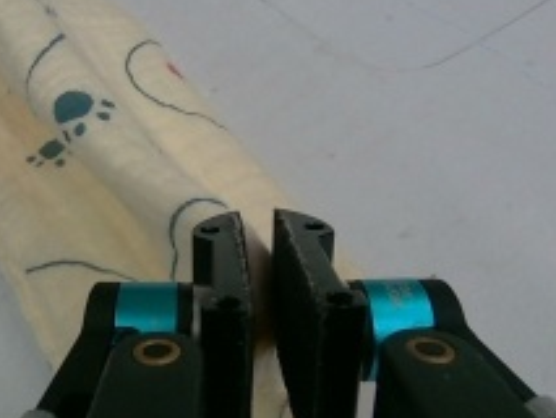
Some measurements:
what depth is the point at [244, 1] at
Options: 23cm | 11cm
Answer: 23cm
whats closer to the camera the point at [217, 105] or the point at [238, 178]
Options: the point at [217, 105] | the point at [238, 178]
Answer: the point at [238, 178]
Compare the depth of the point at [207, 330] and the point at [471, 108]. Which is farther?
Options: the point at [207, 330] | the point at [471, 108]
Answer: the point at [471, 108]
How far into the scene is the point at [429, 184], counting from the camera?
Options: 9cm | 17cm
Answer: 17cm
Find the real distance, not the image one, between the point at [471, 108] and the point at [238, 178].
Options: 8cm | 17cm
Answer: 8cm
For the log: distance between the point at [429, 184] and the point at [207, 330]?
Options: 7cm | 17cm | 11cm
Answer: 11cm
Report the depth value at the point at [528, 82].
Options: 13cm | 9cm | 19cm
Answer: 19cm
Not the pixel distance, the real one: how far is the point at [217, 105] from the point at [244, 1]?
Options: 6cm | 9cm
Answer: 6cm
